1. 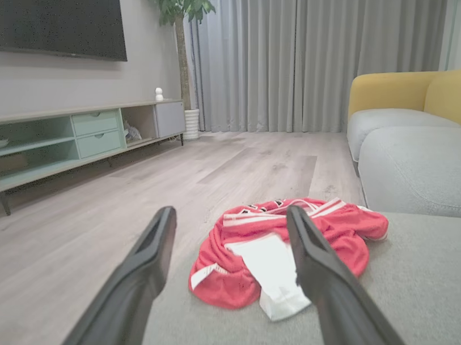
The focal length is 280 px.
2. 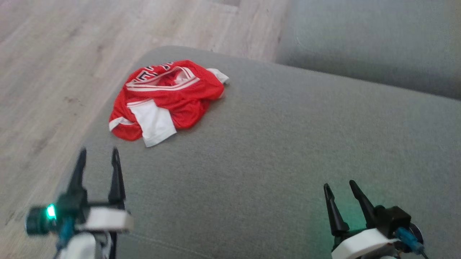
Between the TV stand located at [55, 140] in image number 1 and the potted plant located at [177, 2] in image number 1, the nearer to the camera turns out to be the TV stand.
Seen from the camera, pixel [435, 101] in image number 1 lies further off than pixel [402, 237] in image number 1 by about 6ft.
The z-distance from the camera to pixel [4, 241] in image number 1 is 4ft.
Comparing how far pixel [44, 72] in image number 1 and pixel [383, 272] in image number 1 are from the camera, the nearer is pixel [383, 272] in image number 1.
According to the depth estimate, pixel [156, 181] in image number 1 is 6ft from the camera.
